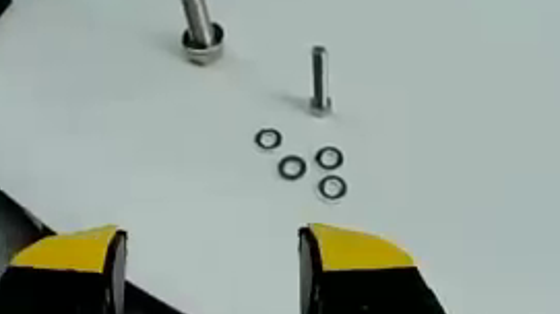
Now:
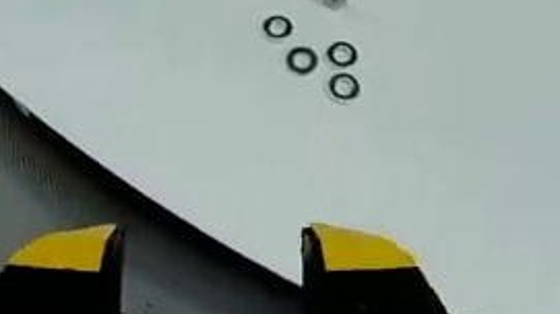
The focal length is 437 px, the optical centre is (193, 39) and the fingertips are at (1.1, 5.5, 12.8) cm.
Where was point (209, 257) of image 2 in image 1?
out of view
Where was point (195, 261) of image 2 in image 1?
out of view
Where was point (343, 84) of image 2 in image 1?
[331, 186]
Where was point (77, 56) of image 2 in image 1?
[84, 173]
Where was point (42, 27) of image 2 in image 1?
[51, 146]
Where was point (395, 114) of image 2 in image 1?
[382, 207]
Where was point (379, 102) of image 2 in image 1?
[366, 197]
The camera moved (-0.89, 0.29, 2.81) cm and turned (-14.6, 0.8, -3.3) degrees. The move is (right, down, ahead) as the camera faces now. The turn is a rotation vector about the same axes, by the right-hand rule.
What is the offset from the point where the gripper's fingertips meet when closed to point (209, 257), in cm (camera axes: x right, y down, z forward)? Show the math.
In image 1: out of view, so can't triangulate
Depth by eye: about 21.5 cm
Right of the camera: about 0.9 cm
Down from the camera: about 11.8 cm
From the fingertips = (right, down, depth) - fingertips = (0.9, 11.8, 21.5) - (1.1, 5.5, 12.8) = (-0.2, 6.3, 8.7) cm
Between the fingers? no
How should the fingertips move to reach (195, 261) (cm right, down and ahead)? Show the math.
In image 1: out of view, so can't triangulate
Depth by eye: about 21.4 cm
Right of the camera: about 0.1 cm
Down from the camera: about 12.0 cm
From the fingertips = (right, down, depth) - fingertips = (0.1, 12.0, 21.4) - (1.1, 5.5, 12.8) = (-1.0, 6.5, 8.6) cm
Between the fingers? no
